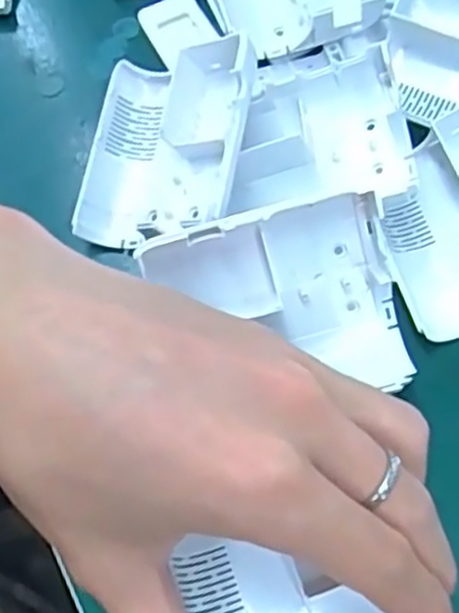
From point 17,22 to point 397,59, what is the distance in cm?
18.2

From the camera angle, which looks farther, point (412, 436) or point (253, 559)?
point (253, 559)

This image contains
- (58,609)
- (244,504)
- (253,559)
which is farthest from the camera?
(58,609)

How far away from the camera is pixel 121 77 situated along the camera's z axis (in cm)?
30.5

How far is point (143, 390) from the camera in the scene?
0.541ft

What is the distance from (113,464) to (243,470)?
0.029m

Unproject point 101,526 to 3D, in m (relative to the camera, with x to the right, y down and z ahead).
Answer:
(-0.030, 0.052, 0.173)

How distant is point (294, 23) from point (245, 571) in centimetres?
22.9

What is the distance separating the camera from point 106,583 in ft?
0.602

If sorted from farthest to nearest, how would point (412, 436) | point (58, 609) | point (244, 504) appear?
point (58, 609) > point (412, 436) > point (244, 504)

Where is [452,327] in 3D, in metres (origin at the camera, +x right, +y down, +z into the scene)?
(0.083, 0.008, 0.259)

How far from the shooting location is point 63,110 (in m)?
0.323

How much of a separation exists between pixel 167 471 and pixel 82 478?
2.1 centimetres

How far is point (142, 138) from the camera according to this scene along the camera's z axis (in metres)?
0.306

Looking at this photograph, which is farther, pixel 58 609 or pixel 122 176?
pixel 58 609

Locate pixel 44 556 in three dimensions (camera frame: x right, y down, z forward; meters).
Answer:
(-0.108, 0.146, 0.427)

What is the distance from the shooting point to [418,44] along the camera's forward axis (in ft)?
1.003

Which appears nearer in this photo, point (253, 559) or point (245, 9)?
point (253, 559)

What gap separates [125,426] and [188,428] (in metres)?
0.014

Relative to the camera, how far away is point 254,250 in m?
0.235

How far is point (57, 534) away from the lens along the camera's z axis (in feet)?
0.583
